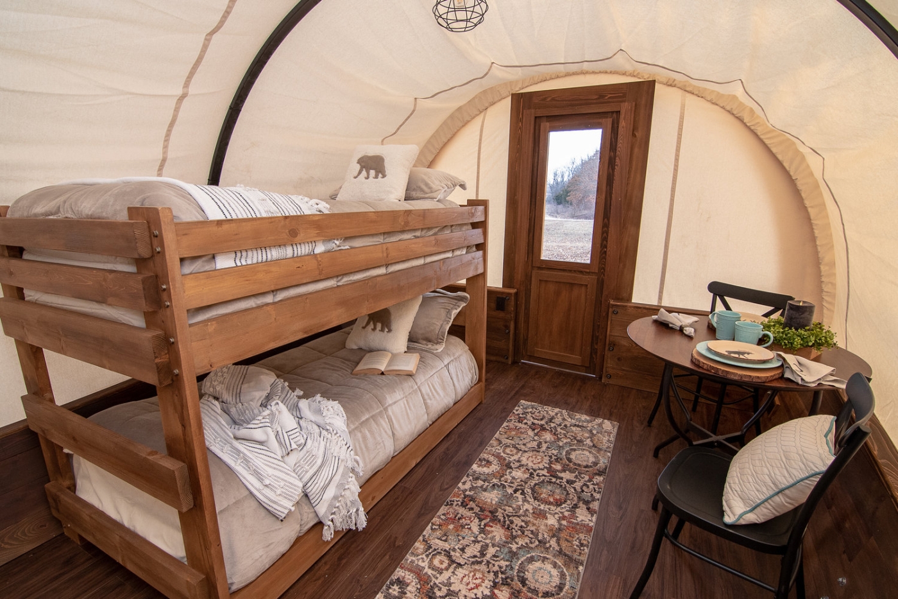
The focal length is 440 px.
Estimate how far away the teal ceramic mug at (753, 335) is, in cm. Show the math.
Opposite edges: (734, 329), (773, 338)
True size ≈ 17.9 cm
Size in the image = √((773 - 734)² + (338 - 329)²) = 40 px
Distance = focal length · true size / size in the image = 440 · 17.9 / 40 = 196.9 cm
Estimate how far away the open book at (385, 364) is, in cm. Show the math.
Opposite edges: (359, 362), (418, 363)
True size ≈ 33.0 cm
Size in the image = √((418 - 359)² + (363 - 362)²) = 59 px
Distance = focal length · true size / size in the image = 440 · 33.0 / 59 = 246.1 cm
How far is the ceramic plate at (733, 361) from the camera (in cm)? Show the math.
Opposite edges: (695, 348), (783, 363)
True size ≈ 35.1 cm
Size in the image = √((783 - 695)² + (363 - 348)²) = 89 px
Distance = focal length · true size / size in the image = 440 · 35.1 / 89 = 173.5 cm
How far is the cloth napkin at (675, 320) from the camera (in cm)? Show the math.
Opposite edges: (652, 317), (694, 329)
True size ≈ 22.4 cm
Size in the image = √((694 - 652)² + (329 - 317)²) = 44 px
Distance = focal length · true size / size in the image = 440 · 22.4 / 44 = 224.0 cm
